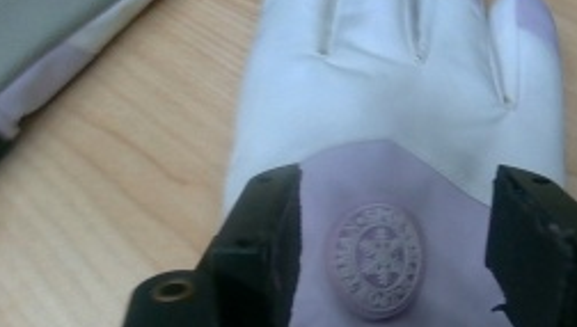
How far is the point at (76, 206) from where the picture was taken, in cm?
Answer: Roughly 19.4 cm
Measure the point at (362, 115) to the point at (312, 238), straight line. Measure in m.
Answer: Roughly 0.037 m
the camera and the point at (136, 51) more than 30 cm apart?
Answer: No
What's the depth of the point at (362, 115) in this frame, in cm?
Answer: Roughly 13.1 cm
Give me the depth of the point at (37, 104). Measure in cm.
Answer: Roughly 20.7 cm
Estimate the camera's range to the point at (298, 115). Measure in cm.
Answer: Roughly 13.4 cm
